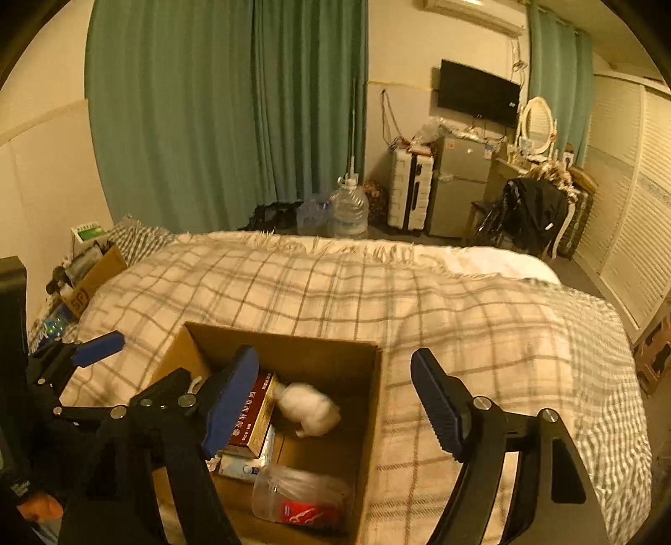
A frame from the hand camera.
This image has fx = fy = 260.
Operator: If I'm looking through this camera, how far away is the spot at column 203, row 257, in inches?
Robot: 19.2
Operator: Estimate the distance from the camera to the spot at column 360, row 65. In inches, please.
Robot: 59.4
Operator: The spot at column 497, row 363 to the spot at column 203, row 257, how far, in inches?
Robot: 21.4
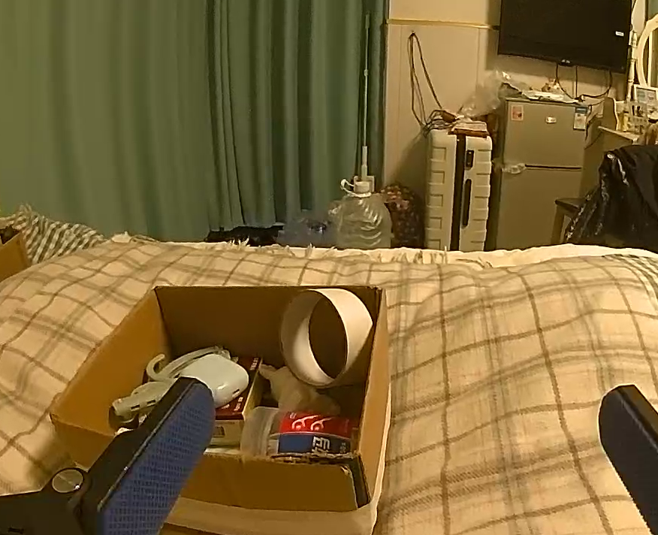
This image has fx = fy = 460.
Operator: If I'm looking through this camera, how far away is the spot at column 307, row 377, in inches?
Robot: 14.8
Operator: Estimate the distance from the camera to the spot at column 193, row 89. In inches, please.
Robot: 84.3
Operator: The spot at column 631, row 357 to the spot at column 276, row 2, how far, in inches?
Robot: 95.3
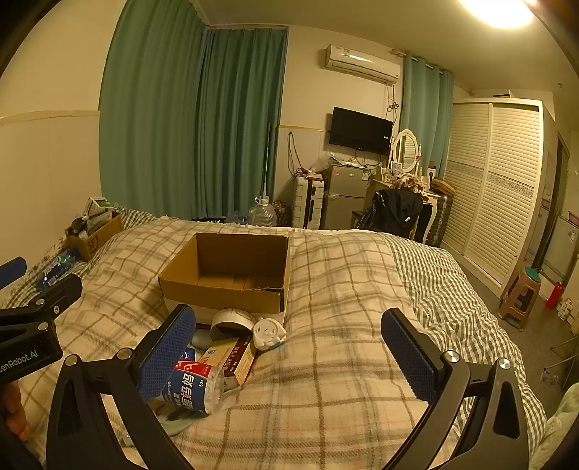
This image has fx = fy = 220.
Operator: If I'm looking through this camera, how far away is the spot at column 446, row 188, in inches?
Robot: 85.1
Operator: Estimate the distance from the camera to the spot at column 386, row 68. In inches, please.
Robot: 70.1
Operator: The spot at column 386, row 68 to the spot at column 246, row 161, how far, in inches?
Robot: 78.9
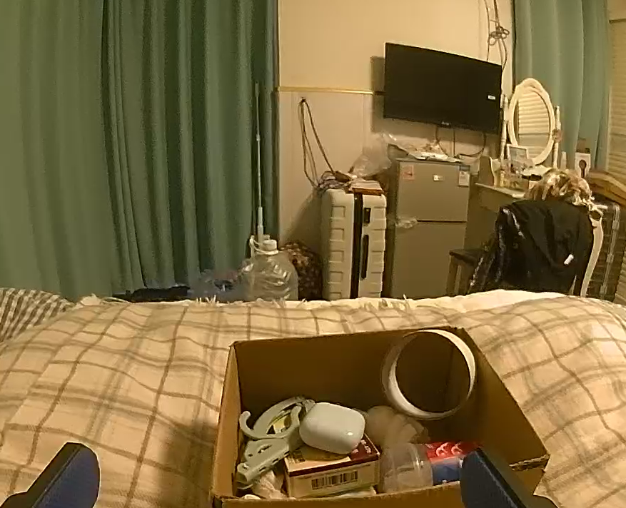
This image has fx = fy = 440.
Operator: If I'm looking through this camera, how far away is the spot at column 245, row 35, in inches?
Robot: 86.6
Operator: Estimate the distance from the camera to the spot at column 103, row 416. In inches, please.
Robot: 13.3
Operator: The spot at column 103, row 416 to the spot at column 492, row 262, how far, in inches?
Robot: 57.2
